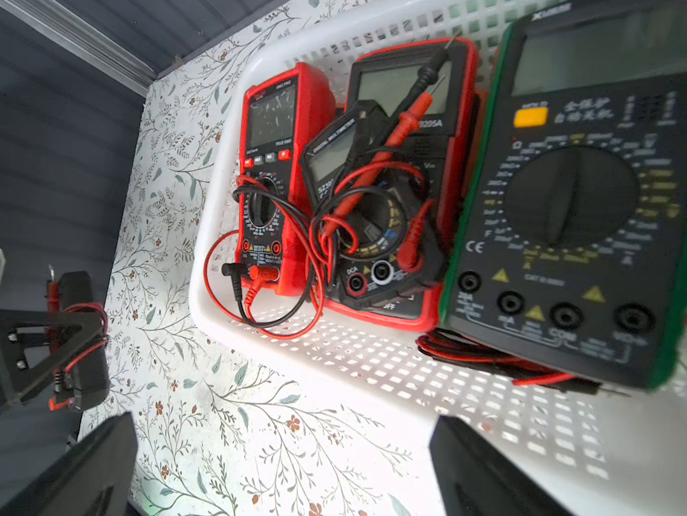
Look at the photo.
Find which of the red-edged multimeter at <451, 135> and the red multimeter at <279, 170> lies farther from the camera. the red multimeter
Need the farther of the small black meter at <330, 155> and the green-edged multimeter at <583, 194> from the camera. the small black meter
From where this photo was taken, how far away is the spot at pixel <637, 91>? 0.161 metres
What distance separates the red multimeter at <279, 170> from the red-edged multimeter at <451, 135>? 0.128 metres
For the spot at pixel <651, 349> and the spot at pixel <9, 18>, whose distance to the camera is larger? the spot at pixel <9, 18>
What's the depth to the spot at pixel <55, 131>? 0.519 metres
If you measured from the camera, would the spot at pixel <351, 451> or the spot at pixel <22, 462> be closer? the spot at pixel <351, 451>
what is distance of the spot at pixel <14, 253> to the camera 0.467 metres
